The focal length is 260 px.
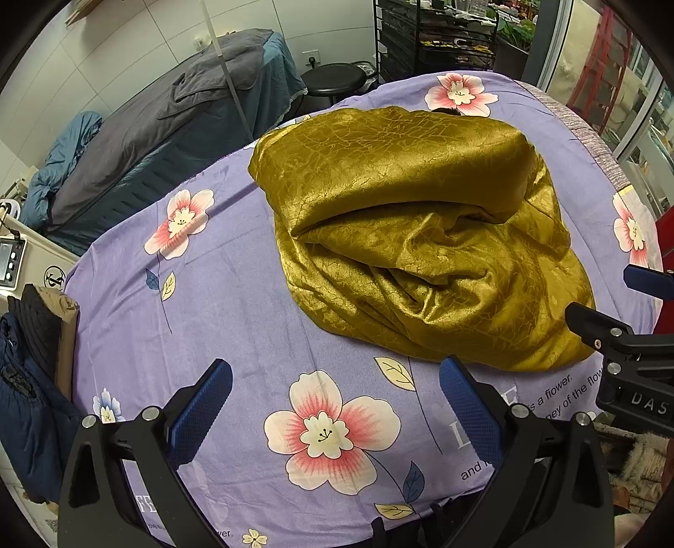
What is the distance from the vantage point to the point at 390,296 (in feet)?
0.672

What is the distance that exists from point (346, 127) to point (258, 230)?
21.9cm

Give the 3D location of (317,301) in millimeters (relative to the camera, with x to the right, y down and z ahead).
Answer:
(-23, 19, 299)

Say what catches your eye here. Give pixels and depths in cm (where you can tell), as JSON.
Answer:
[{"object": "black wire rack", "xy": [442, 38]}, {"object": "purple flowered sheet", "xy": [236, 295], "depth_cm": 36.2}, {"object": "black stool", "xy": [332, 80], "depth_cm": 87.9}]

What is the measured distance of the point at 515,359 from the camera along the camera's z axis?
0.666ft

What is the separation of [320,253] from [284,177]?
0.275ft

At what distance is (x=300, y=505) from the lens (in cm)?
24.7

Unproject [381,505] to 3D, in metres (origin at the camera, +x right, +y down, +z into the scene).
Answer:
(0.055, 0.276, 0.236)

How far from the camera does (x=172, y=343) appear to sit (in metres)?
0.346

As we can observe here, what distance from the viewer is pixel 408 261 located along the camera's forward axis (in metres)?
0.176

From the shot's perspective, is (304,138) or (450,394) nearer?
(450,394)

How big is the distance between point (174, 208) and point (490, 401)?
553mm

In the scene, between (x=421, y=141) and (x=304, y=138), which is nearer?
(x=421, y=141)

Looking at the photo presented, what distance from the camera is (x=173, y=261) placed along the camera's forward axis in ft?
1.286

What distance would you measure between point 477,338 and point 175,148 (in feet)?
3.355

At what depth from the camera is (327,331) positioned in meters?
0.326

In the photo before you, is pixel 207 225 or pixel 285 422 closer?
pixel 285 422

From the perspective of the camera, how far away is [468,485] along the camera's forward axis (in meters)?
0.218
